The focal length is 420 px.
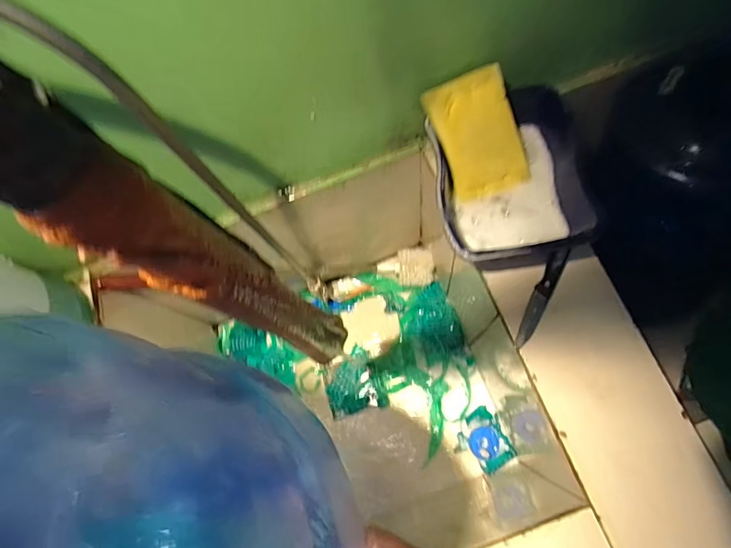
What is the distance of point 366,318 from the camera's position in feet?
2.984

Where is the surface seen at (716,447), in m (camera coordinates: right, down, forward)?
(0.488, 0.241, 0.573)

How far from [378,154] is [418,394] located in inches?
19.45

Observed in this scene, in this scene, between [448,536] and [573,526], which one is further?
[448,536]

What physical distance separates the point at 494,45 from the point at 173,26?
32.8 centimetres

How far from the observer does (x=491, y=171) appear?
1.692ft

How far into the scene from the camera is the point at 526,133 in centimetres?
54.0

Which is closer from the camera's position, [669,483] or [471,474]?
[669,483]

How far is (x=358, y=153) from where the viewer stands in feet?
1.884

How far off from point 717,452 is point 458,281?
1.554 feet

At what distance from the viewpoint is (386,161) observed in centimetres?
59.3

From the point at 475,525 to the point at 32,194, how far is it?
847 mm

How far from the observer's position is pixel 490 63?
0.474 m

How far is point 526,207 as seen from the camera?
510 mm

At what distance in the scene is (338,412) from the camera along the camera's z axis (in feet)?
2.809

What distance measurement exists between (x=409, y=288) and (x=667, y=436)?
0.523 m

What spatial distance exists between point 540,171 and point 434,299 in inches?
15.49

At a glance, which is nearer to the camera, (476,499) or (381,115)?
(381,115)

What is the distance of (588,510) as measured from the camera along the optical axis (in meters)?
0.434

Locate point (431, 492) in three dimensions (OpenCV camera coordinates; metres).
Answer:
(0.125, 0.409, 0.782)

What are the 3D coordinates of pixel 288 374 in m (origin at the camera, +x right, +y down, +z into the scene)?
(-0.160, 0.212, 0.887)
